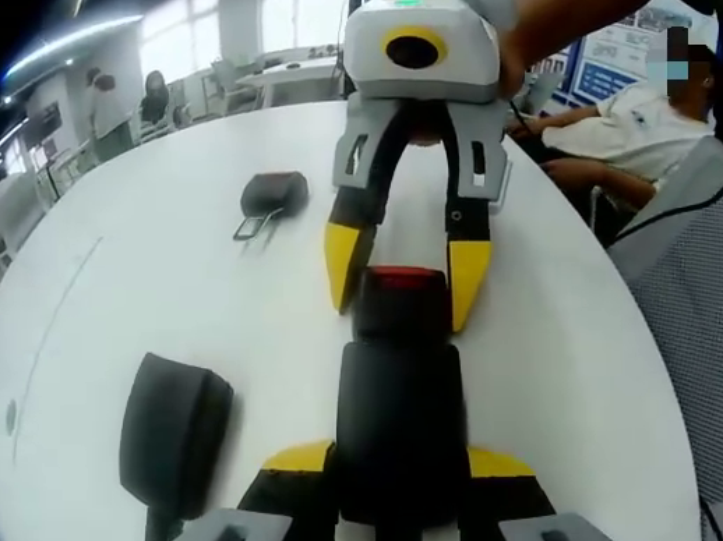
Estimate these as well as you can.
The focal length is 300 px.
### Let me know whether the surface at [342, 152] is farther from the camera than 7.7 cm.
yes

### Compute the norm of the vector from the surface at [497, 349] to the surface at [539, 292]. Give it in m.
0.06 m

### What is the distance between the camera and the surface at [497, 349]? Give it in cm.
15 cm

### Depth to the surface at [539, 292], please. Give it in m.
0.18 m

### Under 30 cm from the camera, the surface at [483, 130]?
yes

